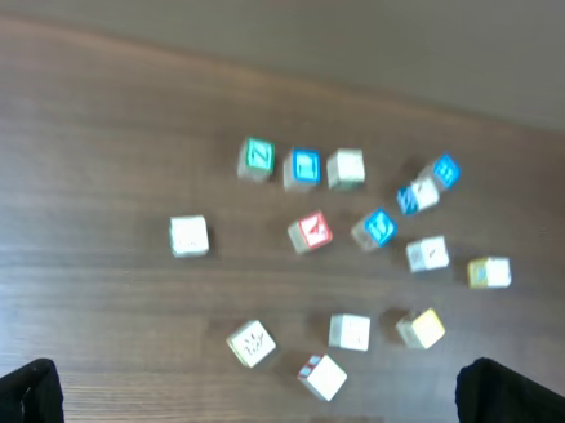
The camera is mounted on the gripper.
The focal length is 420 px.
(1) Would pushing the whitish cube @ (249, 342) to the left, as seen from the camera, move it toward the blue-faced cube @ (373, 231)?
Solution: no
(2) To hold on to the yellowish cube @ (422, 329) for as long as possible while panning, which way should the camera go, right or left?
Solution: right
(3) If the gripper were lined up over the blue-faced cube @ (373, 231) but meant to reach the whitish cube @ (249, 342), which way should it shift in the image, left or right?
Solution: left
